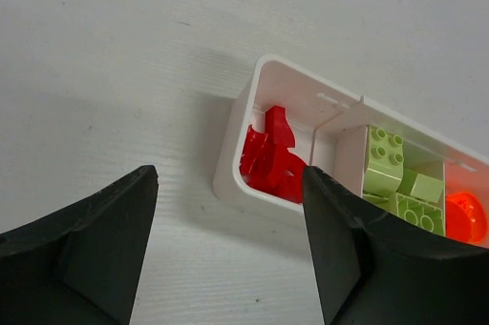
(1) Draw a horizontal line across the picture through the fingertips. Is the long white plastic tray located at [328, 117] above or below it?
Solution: above
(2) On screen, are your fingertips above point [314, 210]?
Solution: yep
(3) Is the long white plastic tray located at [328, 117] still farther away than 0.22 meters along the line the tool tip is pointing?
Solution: nope
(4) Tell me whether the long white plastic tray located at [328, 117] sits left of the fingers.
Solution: nope
